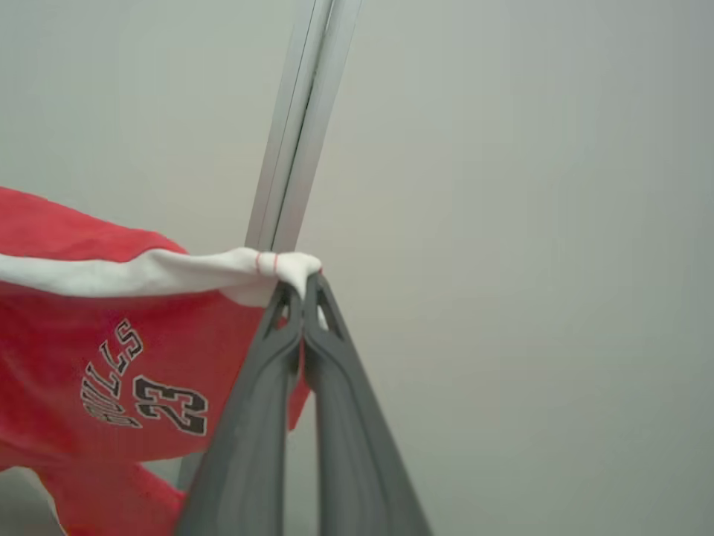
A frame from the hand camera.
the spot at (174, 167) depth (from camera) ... 19.0 in.
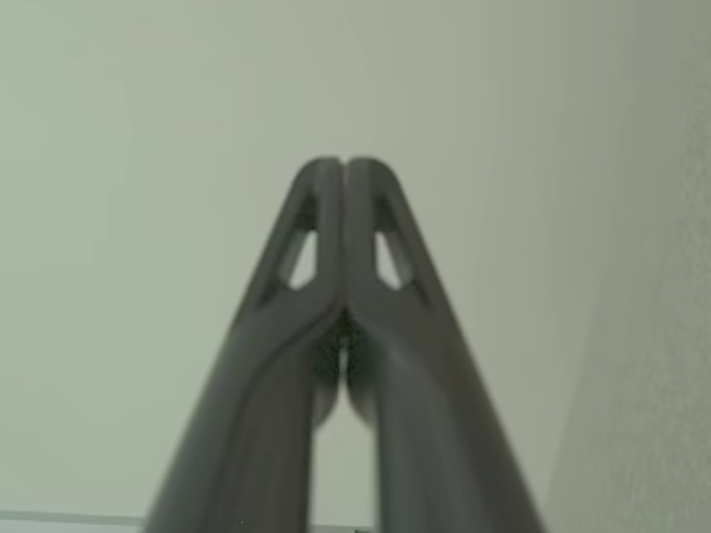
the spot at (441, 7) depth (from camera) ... 28.1 in.
